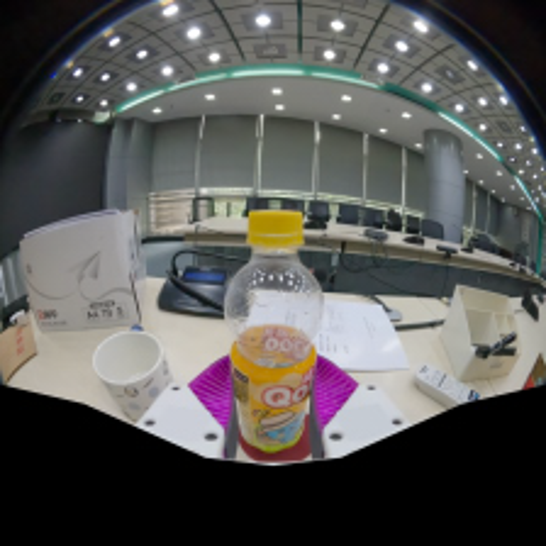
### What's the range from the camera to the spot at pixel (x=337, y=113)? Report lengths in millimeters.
3423 mm

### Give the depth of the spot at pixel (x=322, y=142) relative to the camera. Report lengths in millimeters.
4401 mm

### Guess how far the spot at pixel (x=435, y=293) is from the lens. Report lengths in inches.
65.4 in

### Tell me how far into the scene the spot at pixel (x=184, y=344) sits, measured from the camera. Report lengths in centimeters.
32.4 cm

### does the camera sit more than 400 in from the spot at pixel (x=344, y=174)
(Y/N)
N

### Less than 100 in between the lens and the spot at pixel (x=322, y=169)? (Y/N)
N

